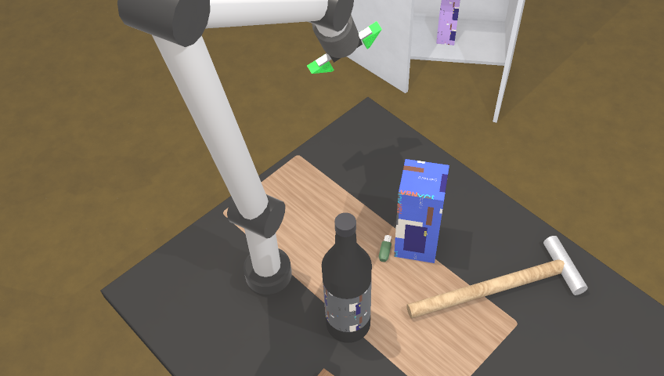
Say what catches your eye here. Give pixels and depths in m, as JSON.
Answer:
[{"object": "plug", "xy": [385, 248], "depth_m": 1.318}, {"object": "box", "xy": [420, 210], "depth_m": 1.196}, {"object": "hammer", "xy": [507, 282], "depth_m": 1.257}, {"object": "bottle", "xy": [347, 283], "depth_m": 1.074}]

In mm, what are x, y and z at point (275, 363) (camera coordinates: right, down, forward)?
(-94, 291, 1205)

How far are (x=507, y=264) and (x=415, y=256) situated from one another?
166 millimetres

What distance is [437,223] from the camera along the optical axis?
1.22m

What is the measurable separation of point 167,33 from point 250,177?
13.32 inches

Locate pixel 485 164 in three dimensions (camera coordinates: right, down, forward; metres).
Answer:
(0.504, -0.076, 2.388)

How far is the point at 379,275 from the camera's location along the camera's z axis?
130.1 centimetres

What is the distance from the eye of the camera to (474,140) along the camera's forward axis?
2.45 m

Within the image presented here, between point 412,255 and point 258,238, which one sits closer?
point 258,238

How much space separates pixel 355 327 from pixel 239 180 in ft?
1.09

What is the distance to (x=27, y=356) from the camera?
2.02 meters

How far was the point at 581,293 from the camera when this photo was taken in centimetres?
126.5

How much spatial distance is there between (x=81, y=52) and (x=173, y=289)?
1.78 metres

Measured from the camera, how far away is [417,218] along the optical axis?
3.991 feet

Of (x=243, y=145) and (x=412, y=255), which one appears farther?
(x=412, y=255)

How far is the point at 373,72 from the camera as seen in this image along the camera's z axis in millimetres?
2657

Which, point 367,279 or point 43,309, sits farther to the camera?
point 43,309

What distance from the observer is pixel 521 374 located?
118.1cm
